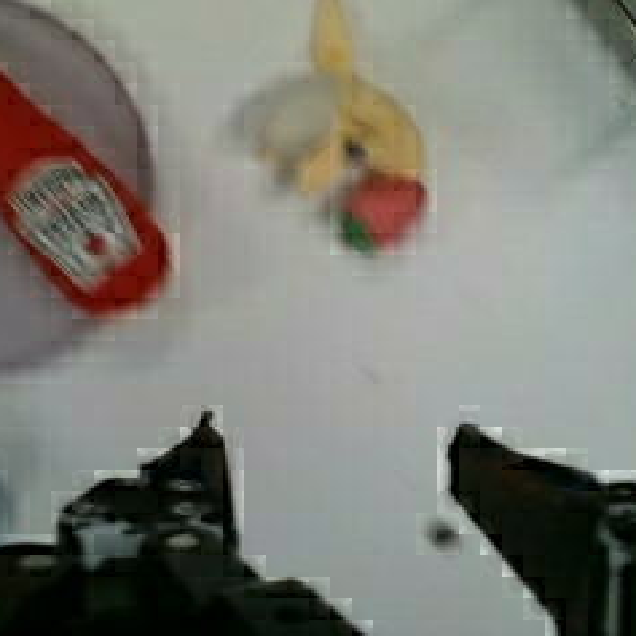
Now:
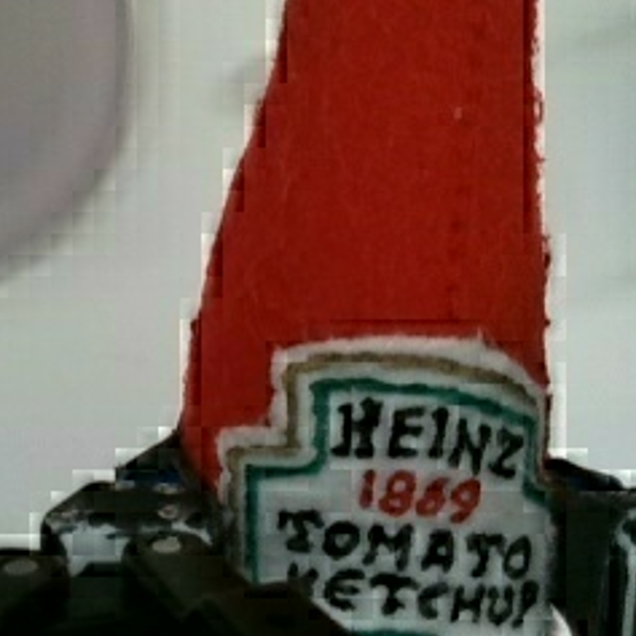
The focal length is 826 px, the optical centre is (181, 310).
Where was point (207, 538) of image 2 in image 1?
on the gripper
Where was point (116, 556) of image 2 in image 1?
on the gripper
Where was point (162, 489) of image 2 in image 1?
on the gripper
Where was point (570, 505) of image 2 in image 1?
on the gripper
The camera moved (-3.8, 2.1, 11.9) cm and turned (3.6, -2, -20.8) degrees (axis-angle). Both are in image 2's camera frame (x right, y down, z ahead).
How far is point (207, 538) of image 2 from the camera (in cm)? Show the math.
Same point in image 1: it moves with the camera, so can't triangulate
Depth: about 11.4 cm
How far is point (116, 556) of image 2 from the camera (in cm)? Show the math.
Same point in image 1: it moves with the camera, so can't triangulate
Depth: about 10.8 cm
